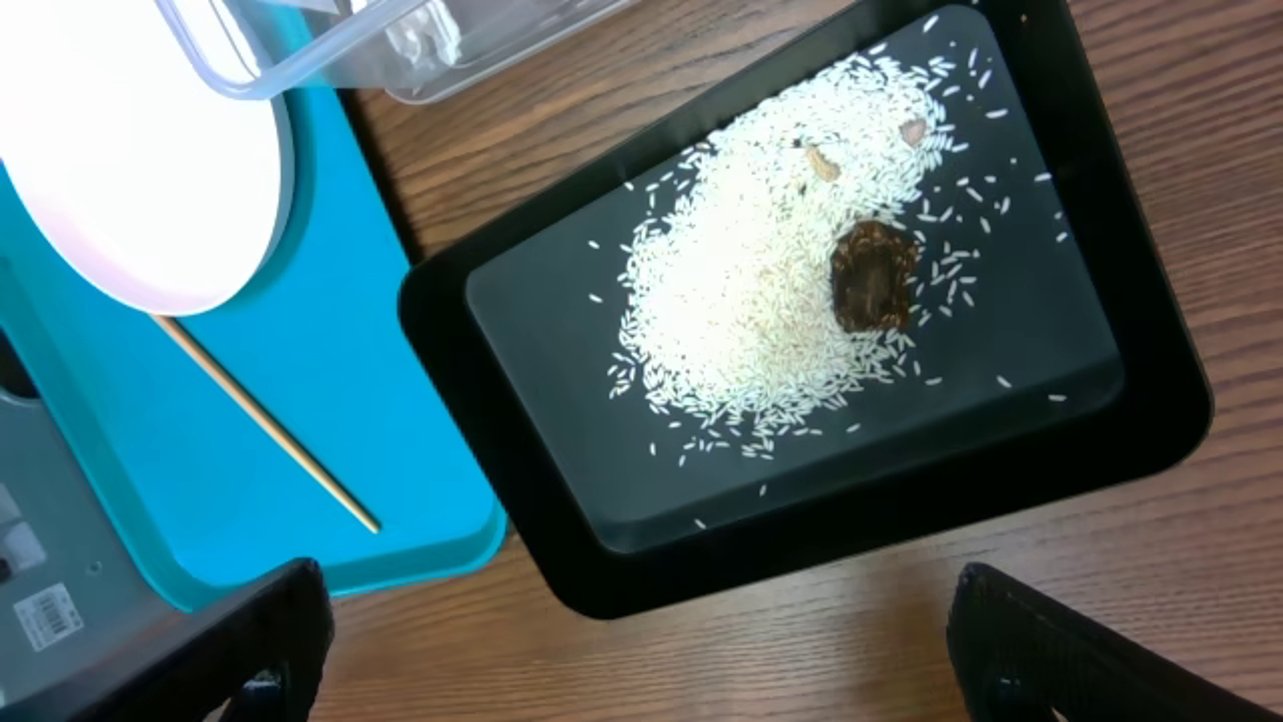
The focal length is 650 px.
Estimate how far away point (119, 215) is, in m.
0.355
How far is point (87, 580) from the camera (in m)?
0.415
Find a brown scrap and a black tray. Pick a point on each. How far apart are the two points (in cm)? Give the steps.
Brown scrap: at (875, 257), depth ≈ 25.5 cm
Black tray: at (965, 452), depth ≈ 27.4 cm
Gap across the image ≈ 9.1 cm
Depth gap = 27.4 − 25.5 = 1.9 cm
Straight-line distance = √(gap across the image² + depth gap²) = √(9.1² + 1.9²) = 9.3 cm
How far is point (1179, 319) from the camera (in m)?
0.203
